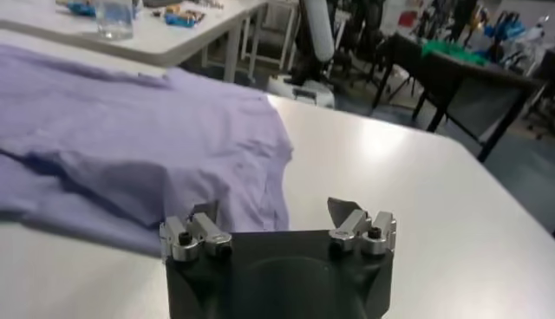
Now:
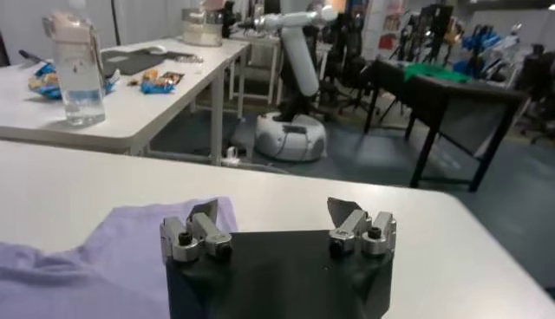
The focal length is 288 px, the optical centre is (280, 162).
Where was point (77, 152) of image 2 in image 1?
[111, 57]
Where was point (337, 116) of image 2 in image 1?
[347, 89]
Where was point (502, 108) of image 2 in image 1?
[514, 95]
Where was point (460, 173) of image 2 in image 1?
hidden
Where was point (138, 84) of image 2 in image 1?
[161, 15]
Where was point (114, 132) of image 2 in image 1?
[142, 48]
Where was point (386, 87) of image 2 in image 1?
[400, 64]
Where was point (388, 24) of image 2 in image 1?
[410, 1]
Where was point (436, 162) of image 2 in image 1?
hidden
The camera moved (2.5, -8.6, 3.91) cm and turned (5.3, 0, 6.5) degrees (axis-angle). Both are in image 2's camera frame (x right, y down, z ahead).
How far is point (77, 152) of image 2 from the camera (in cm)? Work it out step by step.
Same point in image 1: (111, 57)
Lens distortion: small
Corrected for the turn = (111, 57) rotated by (-5.3, 0, -6.5) degrees = (106, 105)
Parallax in y = 105 - 152 = -47 px
Pixels from centre = 105 - 162 = -57 px
Depth = (focal length × move down - pixels from centre × move ahead) / parallax = (288 × (-8.6) - (-57) × 3.91) / (-47) = (-2476.8 - (-222.87)) / (-47) = -2253.93 / (-47) = 48.0 cm
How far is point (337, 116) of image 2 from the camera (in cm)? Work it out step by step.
Same point in image 1: (347, 89)
Lens distortion: small
Corrected for the turn = (347, 89) rotated by (-5.3, 0, -6.5) degrees = (339, 110)
Parallax in y = 110 - 116 = -6 px, too small to triangulate
Depth by eye ≈ 350.4 cm
